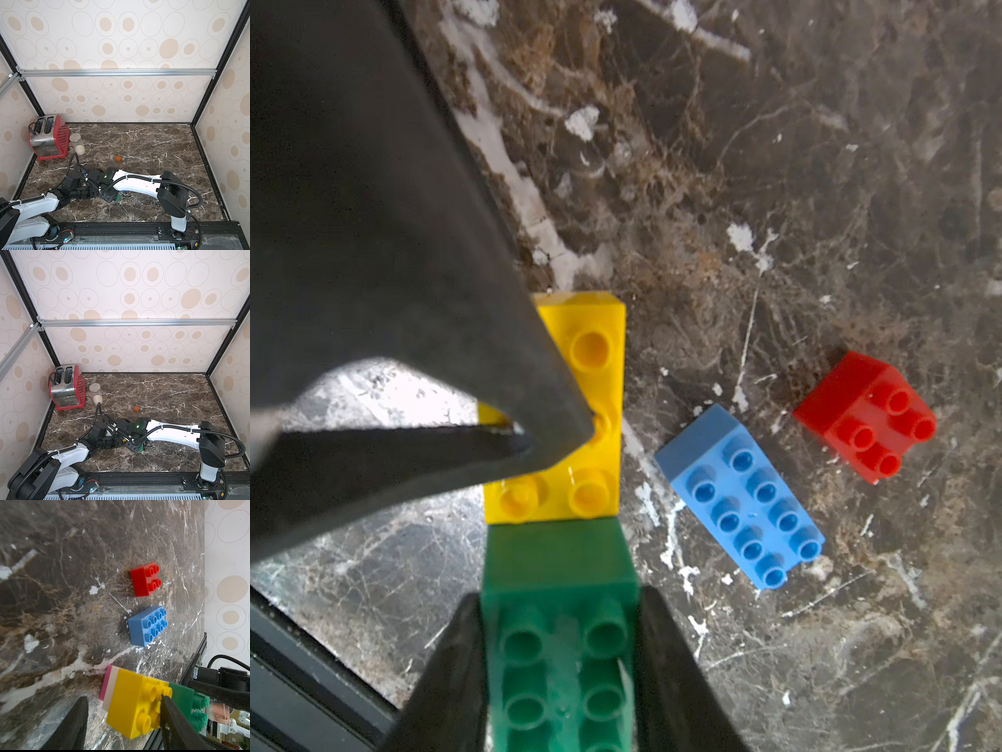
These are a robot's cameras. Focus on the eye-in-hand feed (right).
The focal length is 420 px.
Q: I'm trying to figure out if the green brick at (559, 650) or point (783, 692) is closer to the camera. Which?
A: the green brick at (559, 650)
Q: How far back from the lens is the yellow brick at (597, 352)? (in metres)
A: 0.086 metres
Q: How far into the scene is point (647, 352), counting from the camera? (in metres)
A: 0.156 metres
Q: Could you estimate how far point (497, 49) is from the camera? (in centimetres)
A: 11.6 centimetres
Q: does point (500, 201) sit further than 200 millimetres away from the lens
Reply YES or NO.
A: NO
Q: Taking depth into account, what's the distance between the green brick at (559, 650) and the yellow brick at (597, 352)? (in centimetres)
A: 5.7 centimetres
